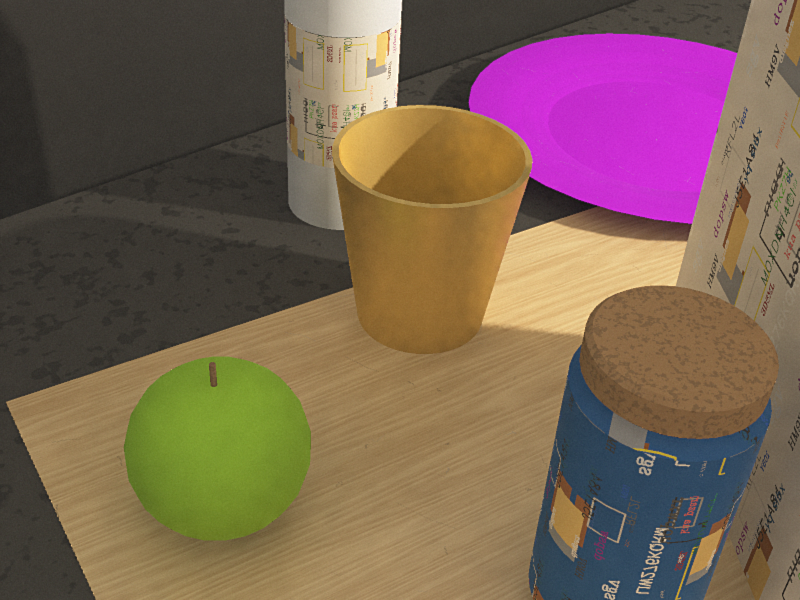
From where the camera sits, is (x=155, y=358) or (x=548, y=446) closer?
(x=548, y=446)

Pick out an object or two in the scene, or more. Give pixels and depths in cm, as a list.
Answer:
- jar [652, 447]: 31.2 cm
- cup [425, 247]: 45.6 cm

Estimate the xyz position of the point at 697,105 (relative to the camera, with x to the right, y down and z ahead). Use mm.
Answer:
(203, -133, 718)

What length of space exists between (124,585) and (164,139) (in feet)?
1.385

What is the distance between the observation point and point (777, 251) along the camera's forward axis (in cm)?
38.1

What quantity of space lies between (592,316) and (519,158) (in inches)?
6.65

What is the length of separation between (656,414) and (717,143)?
0.171 m

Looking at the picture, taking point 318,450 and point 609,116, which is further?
point 609,116

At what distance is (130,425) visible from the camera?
0.393 meters

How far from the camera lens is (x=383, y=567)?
40.8cm

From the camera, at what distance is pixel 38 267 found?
0.549 metres

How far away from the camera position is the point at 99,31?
2.205 feet

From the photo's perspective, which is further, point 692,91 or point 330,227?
point 692,91

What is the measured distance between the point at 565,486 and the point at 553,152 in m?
0.343

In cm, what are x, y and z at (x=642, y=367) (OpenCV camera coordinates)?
(7.2, 2.0, 31.2)

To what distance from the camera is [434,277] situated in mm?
469

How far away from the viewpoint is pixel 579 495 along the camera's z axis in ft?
1.115

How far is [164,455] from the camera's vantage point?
37.6cm
